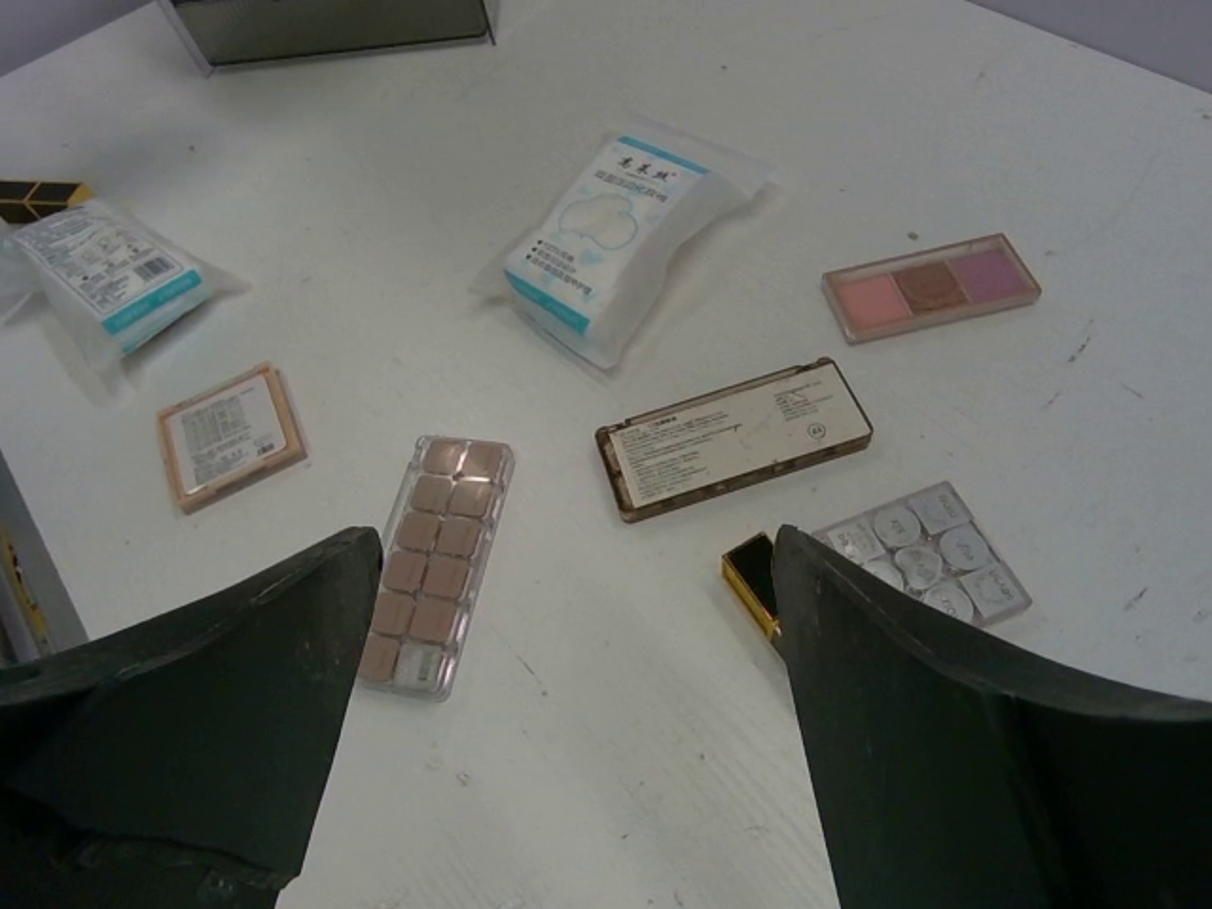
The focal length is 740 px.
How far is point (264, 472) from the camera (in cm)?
39.9
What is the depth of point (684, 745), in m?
0.307
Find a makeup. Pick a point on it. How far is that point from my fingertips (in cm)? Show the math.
Where the fingertips would meet: pixel (575, 548), depth ~ 14.9 cm
Makeup: pixel (966, 279), depth ~ 40.1 cm
Forward = object depth - fingertip depth = 40.1 - 14.9 = 25.2 cm
Right of the fingertips ~ 20.2 cm
Down from the fingertips ~ -11.8 cm
Straight-line distance = sqrt(forward**2 + right**2 + down**2) = sqrt(25.2**2 + 20.2**2 + (-11.8)**2) = 34.4 cm
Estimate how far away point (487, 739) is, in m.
0.318
